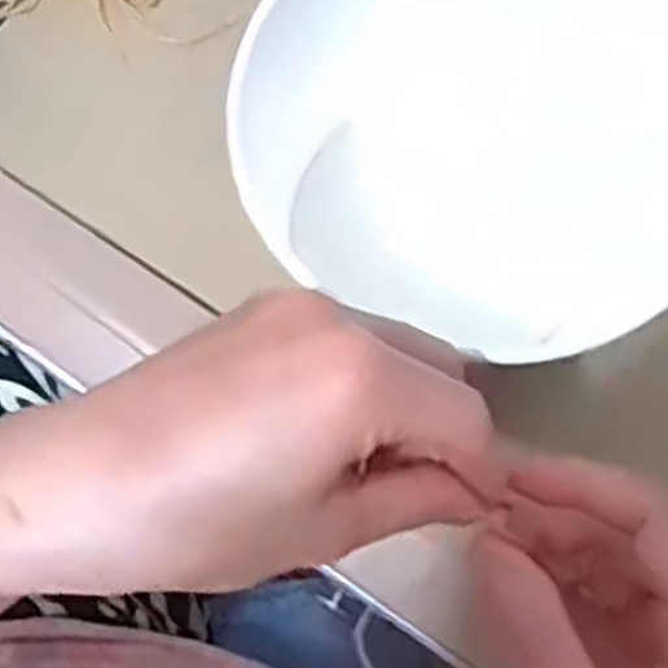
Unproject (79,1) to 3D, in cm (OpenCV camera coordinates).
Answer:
(-12.4, -16.2, 47.9)

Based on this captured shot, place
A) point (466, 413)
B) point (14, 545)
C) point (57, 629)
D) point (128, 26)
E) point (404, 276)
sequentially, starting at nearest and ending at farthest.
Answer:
point (14, 545)
point (466, 413)
point (404, 276)
point (128, 26)
point (57, 629)

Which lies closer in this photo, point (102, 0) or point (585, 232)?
point (585, 232)

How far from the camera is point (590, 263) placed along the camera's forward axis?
32.5 cm

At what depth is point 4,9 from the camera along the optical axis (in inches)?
19.06

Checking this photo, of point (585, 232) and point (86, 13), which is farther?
point (86, 13)

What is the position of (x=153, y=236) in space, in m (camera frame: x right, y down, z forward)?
(-0.088, -0.048, 0.491)

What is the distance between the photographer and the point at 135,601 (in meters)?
0.570

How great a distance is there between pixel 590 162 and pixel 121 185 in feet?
0.788

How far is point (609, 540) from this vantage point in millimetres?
303

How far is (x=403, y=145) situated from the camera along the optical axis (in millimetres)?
334

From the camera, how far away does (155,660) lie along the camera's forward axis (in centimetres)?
55.5

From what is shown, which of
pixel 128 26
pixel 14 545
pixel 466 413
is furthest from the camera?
pixel 128 26

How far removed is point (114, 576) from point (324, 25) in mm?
190

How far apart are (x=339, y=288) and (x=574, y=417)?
15.9cm

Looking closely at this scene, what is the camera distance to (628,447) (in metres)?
0.438

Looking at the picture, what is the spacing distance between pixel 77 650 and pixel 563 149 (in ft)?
1.197

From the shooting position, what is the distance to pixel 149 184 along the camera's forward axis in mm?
487

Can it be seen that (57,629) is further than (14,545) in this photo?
Yes

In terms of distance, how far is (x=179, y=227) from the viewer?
1.616 feet

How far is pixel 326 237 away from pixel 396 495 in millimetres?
93

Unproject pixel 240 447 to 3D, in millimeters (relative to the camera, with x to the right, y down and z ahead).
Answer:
(-21, 25, 232)

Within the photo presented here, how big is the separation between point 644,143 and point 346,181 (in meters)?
0.097
